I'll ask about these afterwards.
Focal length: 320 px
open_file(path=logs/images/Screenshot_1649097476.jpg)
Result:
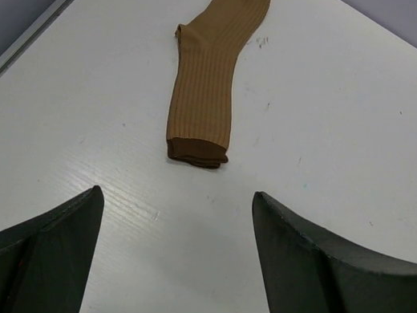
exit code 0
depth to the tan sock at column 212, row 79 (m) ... 0.422
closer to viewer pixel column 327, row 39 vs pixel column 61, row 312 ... pixel column 61, row 312
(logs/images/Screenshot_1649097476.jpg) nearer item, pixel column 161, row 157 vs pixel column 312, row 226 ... pixel column 312, row 226
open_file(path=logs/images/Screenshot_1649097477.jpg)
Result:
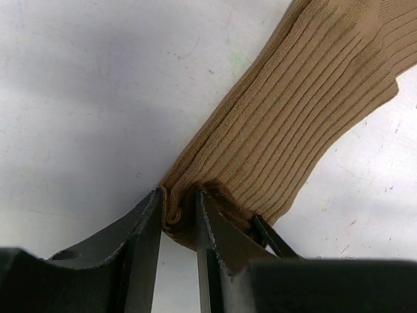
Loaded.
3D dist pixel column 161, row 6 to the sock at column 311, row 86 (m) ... 0.086
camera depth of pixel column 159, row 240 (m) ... 0.163
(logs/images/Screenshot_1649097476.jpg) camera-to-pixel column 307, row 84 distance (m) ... 0.472
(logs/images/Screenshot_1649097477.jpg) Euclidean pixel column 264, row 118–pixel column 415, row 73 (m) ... 0.119
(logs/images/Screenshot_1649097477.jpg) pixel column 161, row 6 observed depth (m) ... 0.115
